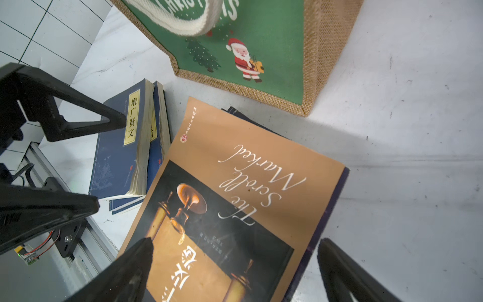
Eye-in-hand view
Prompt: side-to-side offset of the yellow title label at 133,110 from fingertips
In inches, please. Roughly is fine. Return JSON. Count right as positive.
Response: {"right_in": -7}

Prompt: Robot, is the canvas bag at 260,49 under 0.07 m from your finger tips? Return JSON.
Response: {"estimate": false}

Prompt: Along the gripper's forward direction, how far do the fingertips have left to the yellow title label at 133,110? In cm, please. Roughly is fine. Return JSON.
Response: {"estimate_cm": 22}

